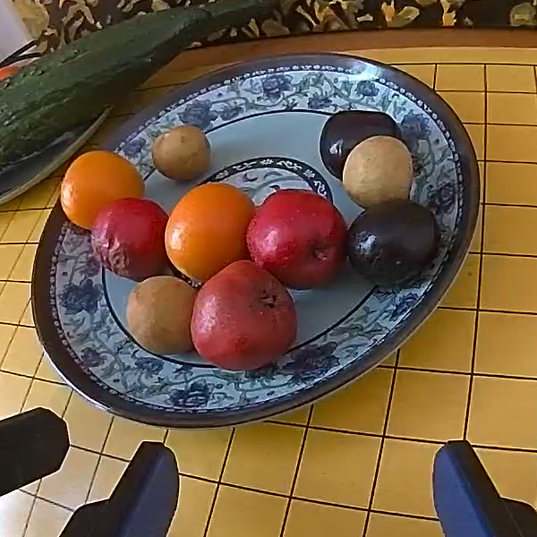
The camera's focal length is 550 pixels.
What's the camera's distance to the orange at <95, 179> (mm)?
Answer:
Approximately 202 mm.
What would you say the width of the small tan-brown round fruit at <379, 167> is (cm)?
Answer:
Approximately 2.3 cm.
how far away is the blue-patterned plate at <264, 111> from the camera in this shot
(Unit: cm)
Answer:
Approximately 23.9 cm.
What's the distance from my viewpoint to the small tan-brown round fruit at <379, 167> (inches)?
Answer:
Approximately 6.6 in.
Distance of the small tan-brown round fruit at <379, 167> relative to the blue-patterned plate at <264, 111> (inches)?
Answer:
Approximately 3.7 in.
